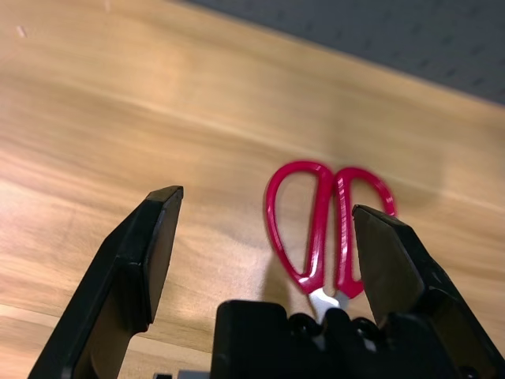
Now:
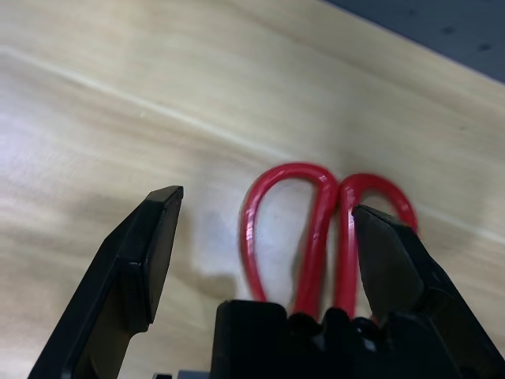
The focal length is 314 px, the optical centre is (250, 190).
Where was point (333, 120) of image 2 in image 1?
[325, 123]
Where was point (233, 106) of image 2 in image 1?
[253, 117]
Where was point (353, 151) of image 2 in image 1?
[342, 144]
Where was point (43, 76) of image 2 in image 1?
[117, 104]
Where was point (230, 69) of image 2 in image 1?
[248, 93]
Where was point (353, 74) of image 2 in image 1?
[336, 92]
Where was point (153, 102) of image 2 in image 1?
[195, 118]
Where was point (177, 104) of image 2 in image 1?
[212, 118]
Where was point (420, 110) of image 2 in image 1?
[388, 113]
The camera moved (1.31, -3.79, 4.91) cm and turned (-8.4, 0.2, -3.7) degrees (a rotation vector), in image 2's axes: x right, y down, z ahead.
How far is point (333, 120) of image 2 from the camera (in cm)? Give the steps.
In image 1: (325, 123)
Lens distortion: small
Corrected for the turn = (325, 123) rotated by (8.4, -0.2, 3.7) degrees = (333, 78)
Disparity in y = 78 - 120 = -42 px
Pixels from centre = 78 - 190 = -112 px
Depth = (focal length * move down - pixels from centre * move ahead) / disparity = (314 * (-3.79) - (-112) * 4.91) / (-42) = (-1190.06 - (-549.92)) / (-42) = -640.14 / (-42) = 15.2 cm
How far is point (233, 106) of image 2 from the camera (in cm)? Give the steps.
In image 1: (253, 117)
Lens distortion: small
Corrected for the turn = (253, 117) rotated by (8.4, -0.2, 3.7) degrees = (258, 67)
Disparity in y = 67 - 106 = -39 px
Pixels from centre = 67 - 190 = -123 px
Depth = (focal length * move down - pixels from centre * move ahead) / disparity = (314 * (-3.79) - (-123) * 4.91) / (-39) = (-1190.06 - (-603.93)) / (-39) = -586.13 / (-39) = 15.0 cm
